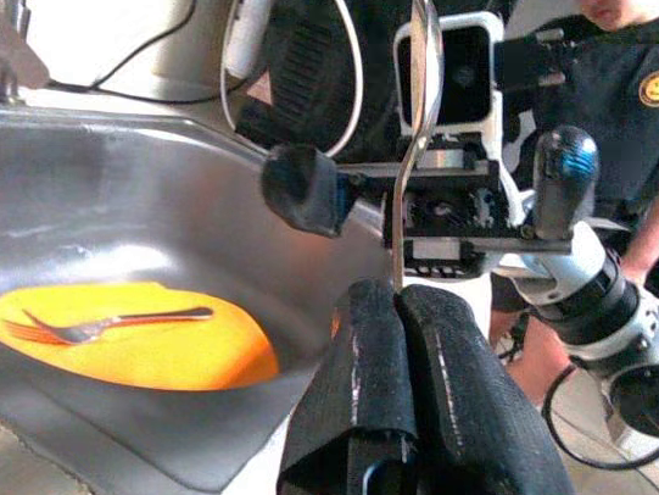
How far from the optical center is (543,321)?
0.328m

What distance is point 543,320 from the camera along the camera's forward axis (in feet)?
1.068

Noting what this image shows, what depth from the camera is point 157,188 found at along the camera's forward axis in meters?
0.630

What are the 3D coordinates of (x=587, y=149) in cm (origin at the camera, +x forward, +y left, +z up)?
(13.5, -7.3, 2.8)

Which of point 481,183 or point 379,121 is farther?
point 379,121

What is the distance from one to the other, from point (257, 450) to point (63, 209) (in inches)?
17.21

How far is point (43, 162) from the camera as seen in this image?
1.616ft

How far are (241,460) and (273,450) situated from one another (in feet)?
0.051

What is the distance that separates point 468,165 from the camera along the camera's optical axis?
0.667 ft

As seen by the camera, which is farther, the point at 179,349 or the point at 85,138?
the point at 85,138

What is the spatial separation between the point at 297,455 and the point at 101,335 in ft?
1.329

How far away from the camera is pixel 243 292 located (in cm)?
65.7

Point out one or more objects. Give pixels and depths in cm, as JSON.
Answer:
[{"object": "fork", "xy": [104, 323], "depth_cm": 42.8}, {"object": "orange plate", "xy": [141, 345], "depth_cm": 43.0}]

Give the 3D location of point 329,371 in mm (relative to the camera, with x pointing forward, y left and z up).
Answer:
(71, 0, -18)

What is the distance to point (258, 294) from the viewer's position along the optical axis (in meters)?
0.658

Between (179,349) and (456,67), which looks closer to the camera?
(456,67)

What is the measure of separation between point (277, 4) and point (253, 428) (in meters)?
0.606

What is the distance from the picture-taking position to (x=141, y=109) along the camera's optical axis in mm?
659
